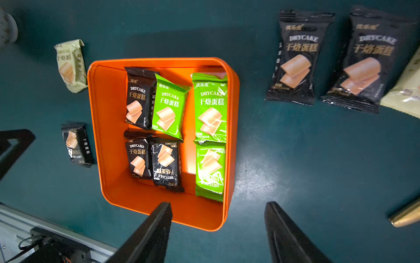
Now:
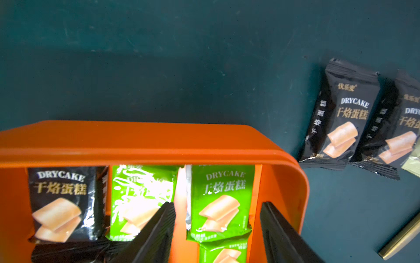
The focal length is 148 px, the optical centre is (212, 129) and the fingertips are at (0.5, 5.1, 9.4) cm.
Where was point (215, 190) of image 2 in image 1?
[206, 103]
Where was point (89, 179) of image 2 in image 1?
[146, 92]
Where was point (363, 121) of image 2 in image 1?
[314, 53]
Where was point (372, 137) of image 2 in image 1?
[336, 71]
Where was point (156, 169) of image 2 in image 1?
[175, 91]
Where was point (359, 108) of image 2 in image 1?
[308, 42]
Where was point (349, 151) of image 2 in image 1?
[306, 80]
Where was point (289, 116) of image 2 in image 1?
[258, 60]
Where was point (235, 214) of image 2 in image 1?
[219, 124]
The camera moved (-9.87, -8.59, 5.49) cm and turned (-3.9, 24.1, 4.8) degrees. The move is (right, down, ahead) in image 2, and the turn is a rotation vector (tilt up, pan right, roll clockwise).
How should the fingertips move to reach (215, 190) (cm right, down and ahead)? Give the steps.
In image 1: (206, 103)
Lens distortion: small
Corrected for the turn = (206, 103) rotated by (3.9, -24.1, -4.8) degrees = (135, 92)
Disparity in y = 92 - 190 = -98 px
Pixels from centre = 92 - 129 = -37 px
Depth = (focal length · move down - pixels from centre · move ahead) / disparity = (148 · (-8.59) - (-37) · 5.49) / (-98) = (-1271.32 - (-203.13)) / (-98) = -1068.19 / (-98) = 10.9 cm
Right of the camera ≈ 0.3 cm
Down from the camera ≈ 4.2 cm
Offset = (right, down, depth) - fingertips = (0.3, 4.2, 10.9) - (0.5, 5.1, 9.4) = (-0.2, -0.9, 1.5) cm
Would closing now pinch that exact spot? no
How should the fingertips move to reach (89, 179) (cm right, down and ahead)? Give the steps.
In image 1: (146, 92)
Lens distortion: small, but non-square pixels can throw off triangulation
Estimated depth ≈ 10.3 cm
Right of the camera ≈ -8.6 cm
Down from the camera ≈ 3.3 cm
Offset = (right, down, depth) - fingertips = (-8.6, 3.3, 10.3) - (0.5, 5.1, 9.4) = (-9.1, -1.8, 0.9) cm
Would closing now pinch that exact spot? no
